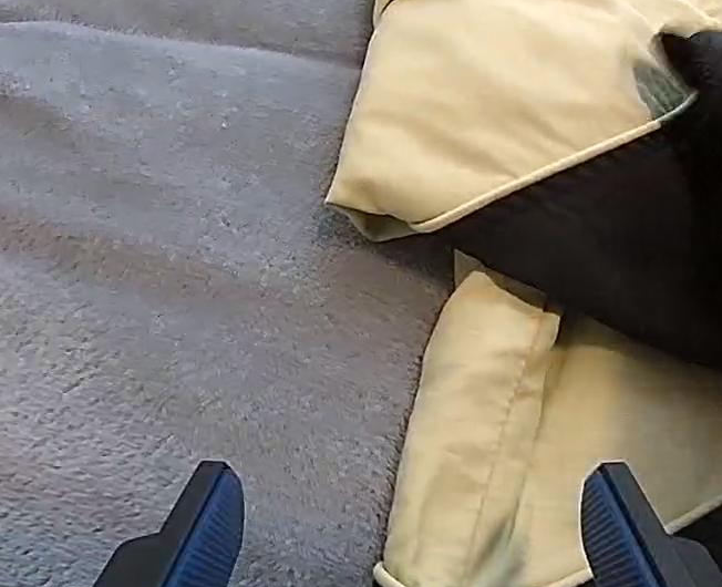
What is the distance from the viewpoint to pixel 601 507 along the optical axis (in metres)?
0.104

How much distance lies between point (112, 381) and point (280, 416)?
4.6 cm

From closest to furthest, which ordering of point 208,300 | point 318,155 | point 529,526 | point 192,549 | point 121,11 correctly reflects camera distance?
point 192,549 < point 529,526 < point 208,300 < point 318,155 < point 121,11

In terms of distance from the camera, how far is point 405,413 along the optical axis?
17.3 cm

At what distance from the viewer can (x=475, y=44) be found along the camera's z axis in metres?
0.203

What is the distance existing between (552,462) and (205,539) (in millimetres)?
96

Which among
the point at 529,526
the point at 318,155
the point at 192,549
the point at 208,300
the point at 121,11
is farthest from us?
the point at 121,11

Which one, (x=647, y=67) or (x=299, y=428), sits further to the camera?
(x=647, y=67)

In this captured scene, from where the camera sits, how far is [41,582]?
0.138 metres

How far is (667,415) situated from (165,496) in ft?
0.434

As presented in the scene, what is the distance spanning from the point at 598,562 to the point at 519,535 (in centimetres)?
4.9

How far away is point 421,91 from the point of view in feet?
0.635

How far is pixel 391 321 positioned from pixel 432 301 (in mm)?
14

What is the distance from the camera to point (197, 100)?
0.234 m

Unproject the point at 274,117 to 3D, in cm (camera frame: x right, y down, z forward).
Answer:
(-3.1, -6.1, 23.2)

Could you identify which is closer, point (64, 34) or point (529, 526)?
point (529, 526)

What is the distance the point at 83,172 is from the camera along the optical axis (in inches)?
8.27

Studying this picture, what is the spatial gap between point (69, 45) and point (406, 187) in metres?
0.164

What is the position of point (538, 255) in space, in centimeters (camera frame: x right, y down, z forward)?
(4.7, -1.0, 17.9)

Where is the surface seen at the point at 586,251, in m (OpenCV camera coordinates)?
(0.060, -0.011, 0.176)

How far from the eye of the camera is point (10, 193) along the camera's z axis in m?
0.203

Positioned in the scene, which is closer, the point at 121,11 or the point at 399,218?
the point at 399,218

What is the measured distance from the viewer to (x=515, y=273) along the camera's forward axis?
18.0 centimetres
